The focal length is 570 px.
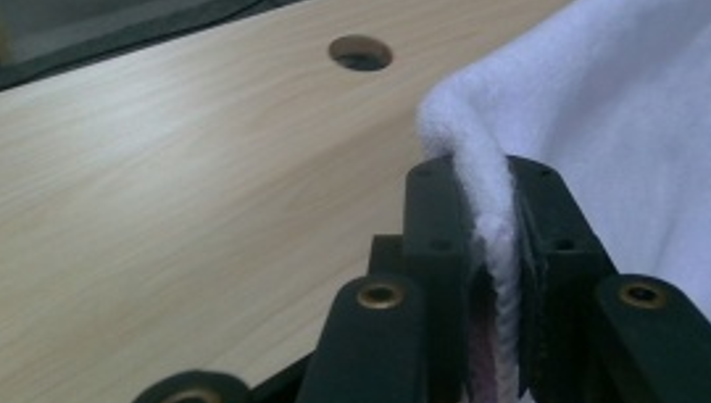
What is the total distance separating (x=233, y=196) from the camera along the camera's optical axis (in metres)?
0.330

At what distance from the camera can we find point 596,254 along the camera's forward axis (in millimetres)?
74

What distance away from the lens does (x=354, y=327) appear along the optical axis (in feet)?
0.216

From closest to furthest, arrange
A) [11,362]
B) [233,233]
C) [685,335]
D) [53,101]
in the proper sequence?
[685,335]
[11,362]
[233,233]
[53,101]

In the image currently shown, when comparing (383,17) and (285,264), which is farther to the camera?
(383,17)

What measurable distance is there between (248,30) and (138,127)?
0.424 feet

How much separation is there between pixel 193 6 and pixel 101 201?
147.9 cm

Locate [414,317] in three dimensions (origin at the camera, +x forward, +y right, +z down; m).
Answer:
(0.067, 0.007, 0.013)

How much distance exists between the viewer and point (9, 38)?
143.7cm

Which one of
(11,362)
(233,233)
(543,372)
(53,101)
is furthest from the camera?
(53,101)

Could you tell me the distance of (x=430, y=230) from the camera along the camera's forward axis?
0.275ft

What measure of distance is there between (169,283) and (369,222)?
0.106m

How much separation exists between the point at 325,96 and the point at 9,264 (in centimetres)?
20.4

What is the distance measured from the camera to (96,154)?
1.128 ft

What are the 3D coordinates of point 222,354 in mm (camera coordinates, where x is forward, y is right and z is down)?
(267, -58, 68)

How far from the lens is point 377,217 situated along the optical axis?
1.074 feet

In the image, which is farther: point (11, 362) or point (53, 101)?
point (53, 101)

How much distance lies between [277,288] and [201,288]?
0.036m

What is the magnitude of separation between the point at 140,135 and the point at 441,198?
0.301 metres

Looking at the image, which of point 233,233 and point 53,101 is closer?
point 233,233

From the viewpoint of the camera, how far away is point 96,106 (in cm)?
37.1

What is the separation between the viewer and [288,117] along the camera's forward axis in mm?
379

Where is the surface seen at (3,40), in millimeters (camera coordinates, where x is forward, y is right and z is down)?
(1362, -784, -364)
